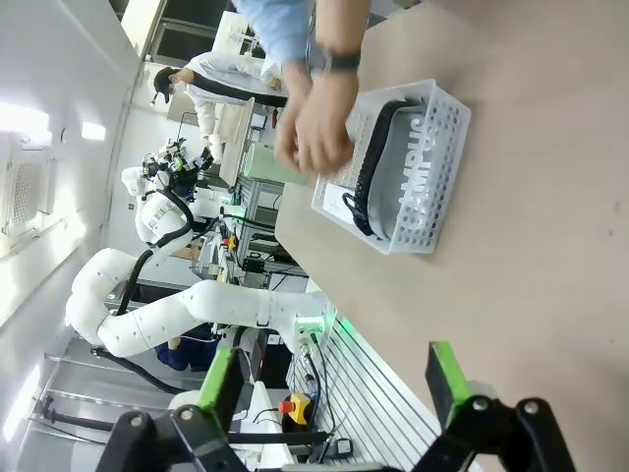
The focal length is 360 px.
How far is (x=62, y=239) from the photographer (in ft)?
9.901

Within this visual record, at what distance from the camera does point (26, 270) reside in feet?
7.362

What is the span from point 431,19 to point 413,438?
75.4 cm

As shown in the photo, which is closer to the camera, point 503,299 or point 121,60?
point 503,299

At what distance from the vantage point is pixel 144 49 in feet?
13.015

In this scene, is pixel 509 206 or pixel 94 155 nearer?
pixel 509 206

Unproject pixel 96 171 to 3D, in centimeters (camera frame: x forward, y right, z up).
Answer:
(375.2, -268.8, 87.5)

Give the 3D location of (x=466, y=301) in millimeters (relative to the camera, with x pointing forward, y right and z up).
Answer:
(374, 171, -66)

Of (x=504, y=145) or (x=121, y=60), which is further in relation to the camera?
(x=121, y=60)

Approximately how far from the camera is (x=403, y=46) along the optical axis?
0.575 meters

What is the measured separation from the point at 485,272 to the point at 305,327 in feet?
2.230

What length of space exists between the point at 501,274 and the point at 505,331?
0.059 meters

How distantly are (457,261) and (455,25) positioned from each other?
35.9 cm

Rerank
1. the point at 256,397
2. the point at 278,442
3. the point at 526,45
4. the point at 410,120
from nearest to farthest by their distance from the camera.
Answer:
the point at 526,45
the point at 410,120
the point at 278,442
the point at 256,397

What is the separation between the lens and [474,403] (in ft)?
0.347

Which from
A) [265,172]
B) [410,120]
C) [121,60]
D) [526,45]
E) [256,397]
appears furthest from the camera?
[121,60]

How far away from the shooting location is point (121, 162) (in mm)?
4543

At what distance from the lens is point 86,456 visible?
2.281 metres

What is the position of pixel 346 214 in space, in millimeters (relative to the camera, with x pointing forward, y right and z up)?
(534, 47, 42)

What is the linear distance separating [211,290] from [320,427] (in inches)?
19.16

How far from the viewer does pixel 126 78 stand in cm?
386.9

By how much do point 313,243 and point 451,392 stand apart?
0.717 metres

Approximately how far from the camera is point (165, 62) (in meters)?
4.197
